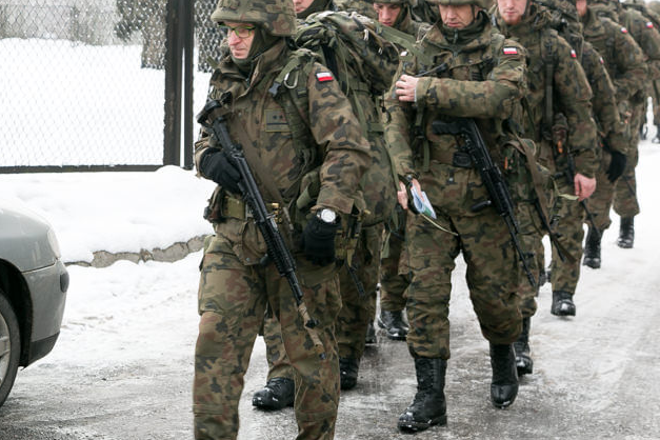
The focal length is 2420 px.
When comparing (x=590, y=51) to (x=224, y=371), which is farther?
(x=590, y=51)

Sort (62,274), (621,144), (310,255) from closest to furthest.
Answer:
(310,255)
(62,274)
(621,144)

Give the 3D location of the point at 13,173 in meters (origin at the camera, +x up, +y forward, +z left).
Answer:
(0.34, 17.81, 2.33)

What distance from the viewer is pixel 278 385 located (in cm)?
1174

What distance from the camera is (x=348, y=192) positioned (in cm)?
905

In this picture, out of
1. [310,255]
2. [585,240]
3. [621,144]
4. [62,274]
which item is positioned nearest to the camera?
[310,255]

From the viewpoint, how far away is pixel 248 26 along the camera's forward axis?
9.27 meters

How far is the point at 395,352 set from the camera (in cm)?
1426

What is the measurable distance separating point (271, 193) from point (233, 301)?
466mm

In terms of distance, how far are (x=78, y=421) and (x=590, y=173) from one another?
4.17m

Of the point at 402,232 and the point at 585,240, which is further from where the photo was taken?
the point at 585,240

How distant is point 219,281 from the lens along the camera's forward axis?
917 centimetres

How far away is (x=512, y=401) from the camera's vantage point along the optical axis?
12.0 m

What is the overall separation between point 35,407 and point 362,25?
7.96ft

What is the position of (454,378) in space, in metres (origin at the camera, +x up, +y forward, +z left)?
(-0.86, 13.08, -0.67)

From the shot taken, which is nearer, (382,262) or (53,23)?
(382,262)

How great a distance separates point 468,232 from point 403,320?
11.8 ft

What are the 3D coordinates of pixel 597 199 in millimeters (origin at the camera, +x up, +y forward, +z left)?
(165, 19399, -2150)

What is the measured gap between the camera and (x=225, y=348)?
9.07 metres

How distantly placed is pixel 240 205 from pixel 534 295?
4436 mm

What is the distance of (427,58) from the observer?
463 inches

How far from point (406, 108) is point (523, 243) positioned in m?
1.07

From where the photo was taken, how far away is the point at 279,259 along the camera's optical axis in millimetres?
9019
